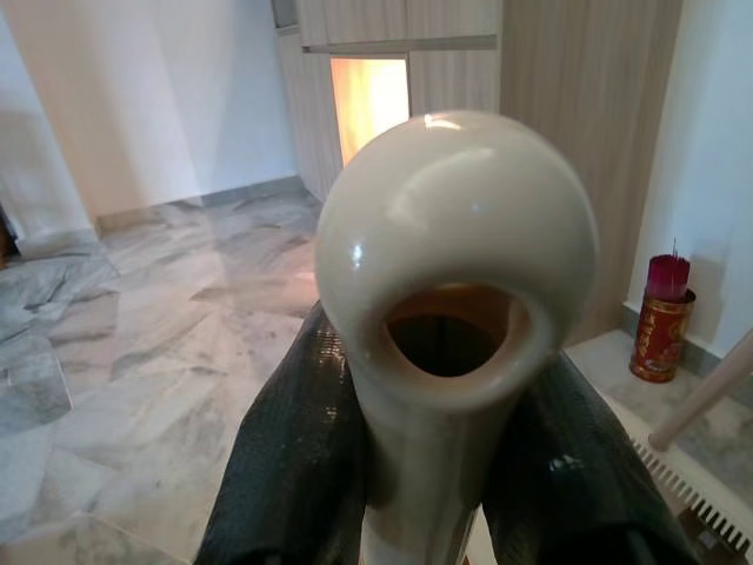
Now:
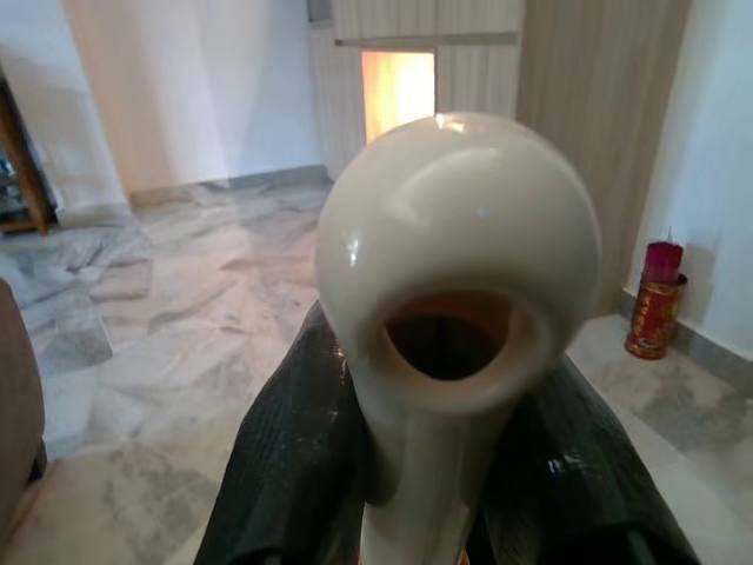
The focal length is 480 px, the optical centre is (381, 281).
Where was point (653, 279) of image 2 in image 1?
[658, 296]
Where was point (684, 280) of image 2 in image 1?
[692, 297]
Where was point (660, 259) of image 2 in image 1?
[665, 275]
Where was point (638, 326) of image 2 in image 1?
[643, 347]
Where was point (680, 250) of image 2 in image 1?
[686, 264]
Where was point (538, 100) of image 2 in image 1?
[523, 109]
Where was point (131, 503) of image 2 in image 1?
out of view
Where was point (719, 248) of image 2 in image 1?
[728, 261]
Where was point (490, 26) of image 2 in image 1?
[464, 28]
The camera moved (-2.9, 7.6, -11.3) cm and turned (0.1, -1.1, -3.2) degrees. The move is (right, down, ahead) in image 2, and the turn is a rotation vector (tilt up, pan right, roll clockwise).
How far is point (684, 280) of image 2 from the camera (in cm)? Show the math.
Same point in image 1: (692, 297)
Lens distortion: small
Corrected for the turn = (692, 297) rotated by (-0.1, 1.1, 3.2) degrees = (704, 316)
Shift in y = 316 − 280 = 36 px
Pixels from centre = 316 − 281 = 35 px
Depth = (focal length × move down − pixels from centre × move ahead) ÷ shift = (480 × 7.6 − 35 × (-11.3)) ÷ 36 = (3648 − (-395.5)) ÷ 36 = 4043.5 ÷ 36 = 112.3 cm
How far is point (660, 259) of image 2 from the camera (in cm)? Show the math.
Same point in image 1: (665, 275)
Lens distortion: small
Corrected for the turn = (665, 275) rotated by (-0.1, 1.1, 3.2) degrees = (677, 292)
Shift in y = 292 − 259 = 33 px
Pixels from centre = 292 − 281 = 11 px
Depth = (focal length × move down − pixels from centre × move ahead) ÷ shift = (480 × 7.6 − 11 × (-11.3)) ÷ 33 = (3648 − (-124.3)) ÷ 33 = 3772.3 ÷ 33 = 114.3 cm
